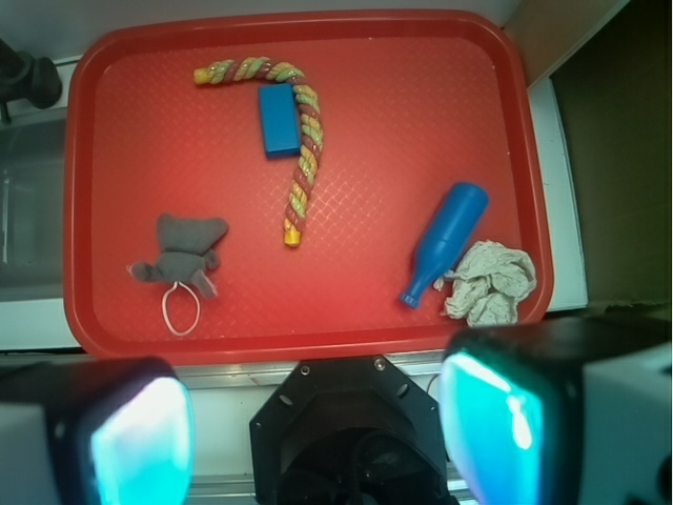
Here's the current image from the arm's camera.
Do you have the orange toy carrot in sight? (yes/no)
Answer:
No.
